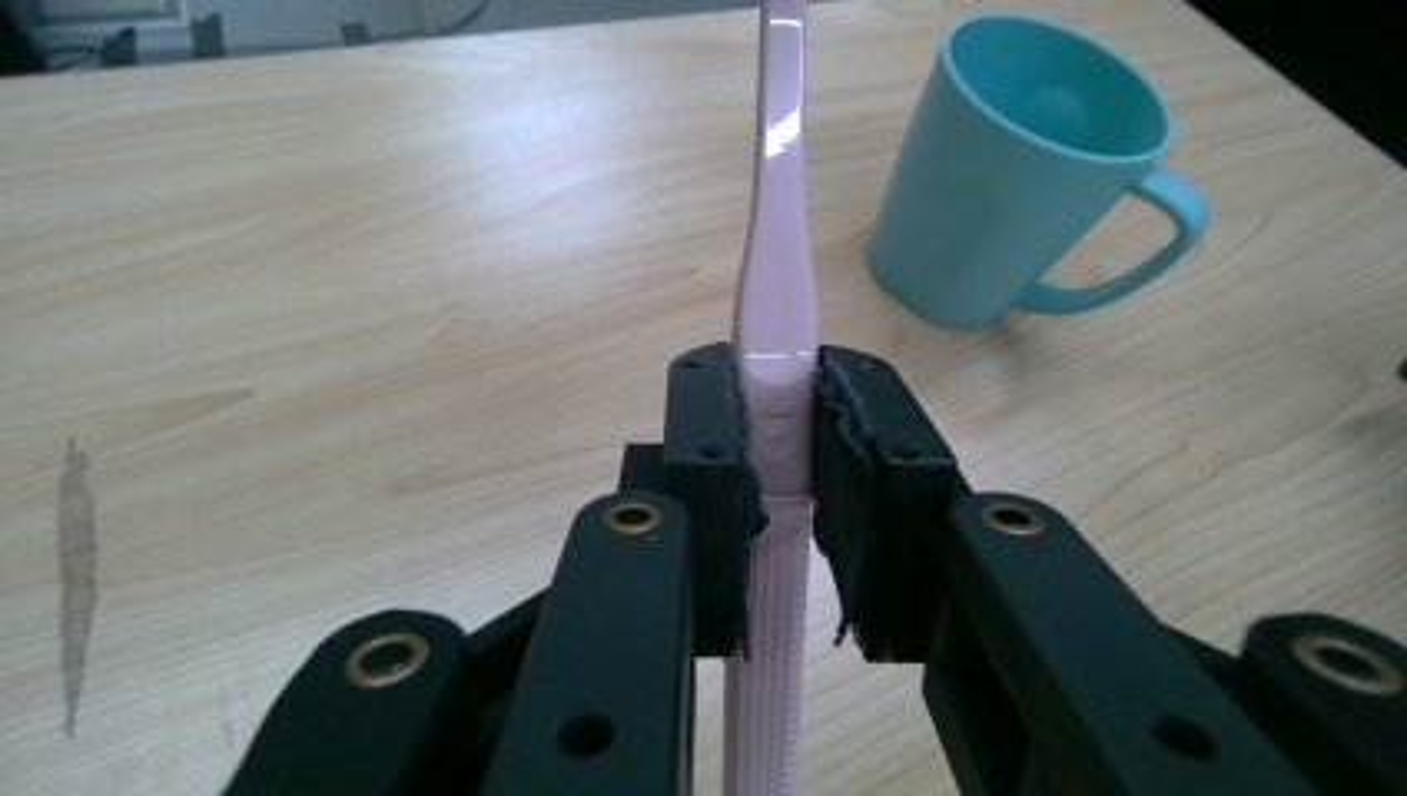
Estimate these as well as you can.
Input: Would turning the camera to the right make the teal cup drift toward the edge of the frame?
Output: No
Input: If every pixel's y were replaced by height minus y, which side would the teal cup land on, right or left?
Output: Right
